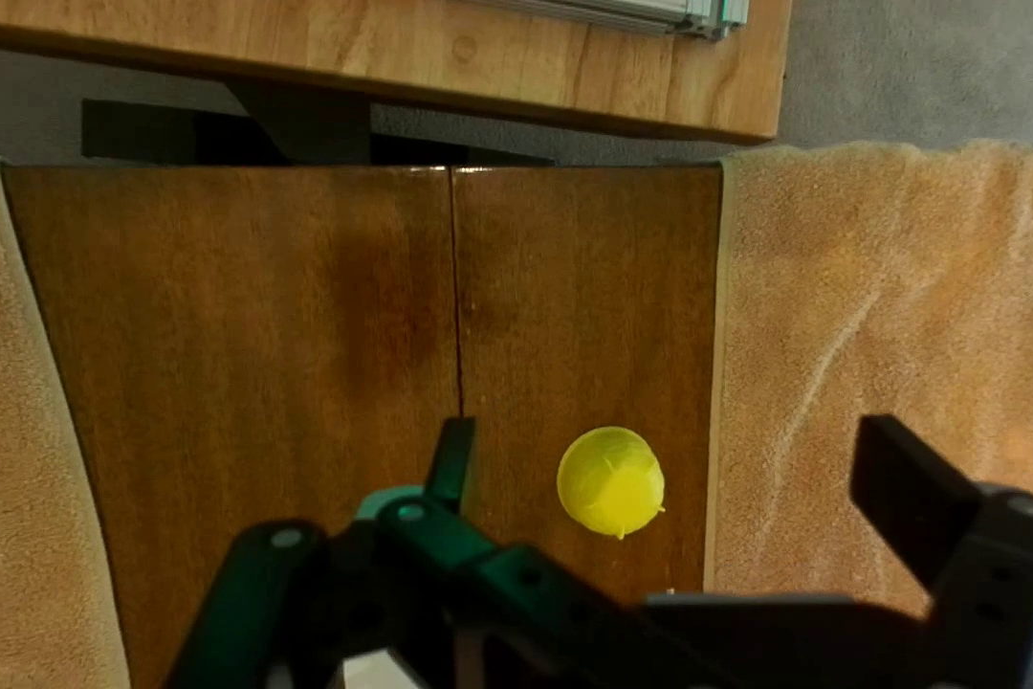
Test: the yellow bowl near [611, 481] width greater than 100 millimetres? nope
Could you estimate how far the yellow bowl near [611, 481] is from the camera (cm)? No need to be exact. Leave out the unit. 36
